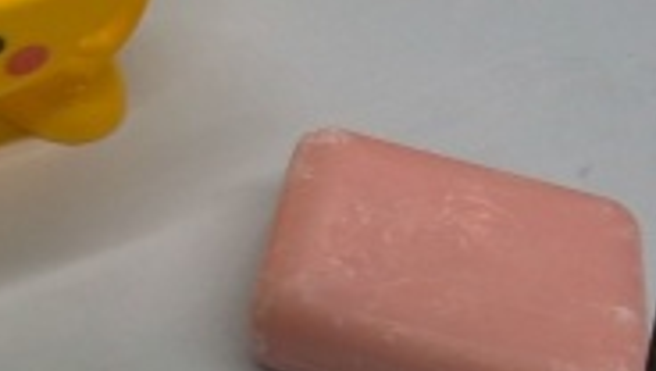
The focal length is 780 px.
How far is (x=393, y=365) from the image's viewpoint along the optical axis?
0.487 feet

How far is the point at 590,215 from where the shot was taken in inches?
6.70

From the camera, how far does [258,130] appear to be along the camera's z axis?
0.208 meters

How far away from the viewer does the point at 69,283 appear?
6.68 inches

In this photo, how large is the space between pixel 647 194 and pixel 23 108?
165 millimetres

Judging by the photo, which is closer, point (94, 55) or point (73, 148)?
point (94, 55)

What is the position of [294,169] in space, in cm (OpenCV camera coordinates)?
(-0.8, -0.3, 16.8)

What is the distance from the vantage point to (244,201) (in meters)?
0.193

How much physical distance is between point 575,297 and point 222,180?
3.41 inches

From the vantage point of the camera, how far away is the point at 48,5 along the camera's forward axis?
5.72 inches

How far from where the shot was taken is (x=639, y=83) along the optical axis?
248 mm

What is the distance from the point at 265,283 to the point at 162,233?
0.043 meters

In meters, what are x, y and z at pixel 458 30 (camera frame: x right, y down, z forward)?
(0.039, -0.048, 0.248)

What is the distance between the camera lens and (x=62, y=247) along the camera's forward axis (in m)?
0.175

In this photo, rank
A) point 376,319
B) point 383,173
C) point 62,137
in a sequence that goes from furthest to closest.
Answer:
point 62,137 > point 383,173 > point 376,319

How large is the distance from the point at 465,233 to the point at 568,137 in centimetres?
8.1

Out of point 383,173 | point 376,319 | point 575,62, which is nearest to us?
point 376,319

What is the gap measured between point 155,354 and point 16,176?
6.0cm

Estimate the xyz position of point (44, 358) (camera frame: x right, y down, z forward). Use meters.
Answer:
(-0.060, 0.037, 0.158)

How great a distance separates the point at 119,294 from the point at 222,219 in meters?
0.032

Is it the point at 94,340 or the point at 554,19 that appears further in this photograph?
the point at 554,19

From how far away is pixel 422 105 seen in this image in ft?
0.738

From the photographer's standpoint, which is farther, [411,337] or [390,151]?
[390,151]
